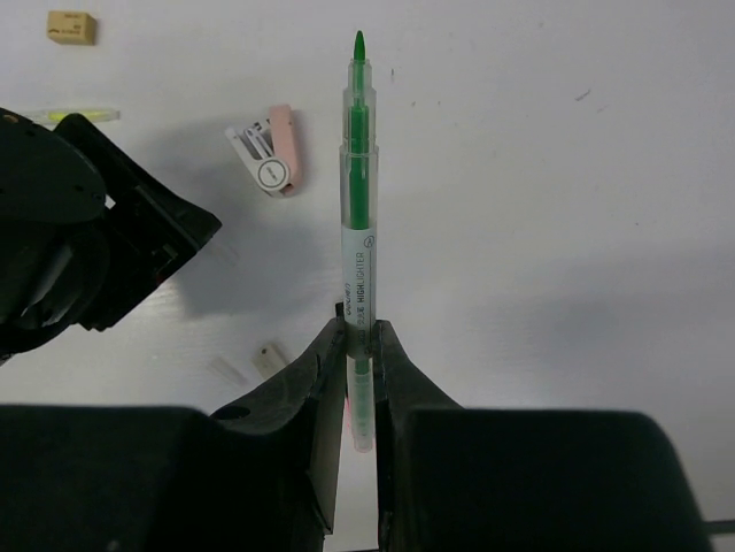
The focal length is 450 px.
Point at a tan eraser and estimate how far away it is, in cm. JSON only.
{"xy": [72, 25], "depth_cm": 36.1}
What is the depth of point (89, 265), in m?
0.23
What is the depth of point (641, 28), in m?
0.34
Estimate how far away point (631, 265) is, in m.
0.34
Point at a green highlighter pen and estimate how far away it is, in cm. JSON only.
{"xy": [358, 230], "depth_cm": 12.1}
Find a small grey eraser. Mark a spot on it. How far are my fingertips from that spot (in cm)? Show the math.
Where the fingertips would meet: at (359, 330), depth ≈ 14.9 cm
Small grey eraser: at (270, 360), depth ≈ 34.9 cm
Forward = object depth − fingertip depth = 34.9 − 14.9 = 20.0 cm
Right of the fingertips ≈ -7.7 cm
Down from the fingertips ≈ 4.9 cm
Total distance = √(forward² + right² + down²) = √(20.0² + (-7.7)² + 4.9²) = 22.0 cm
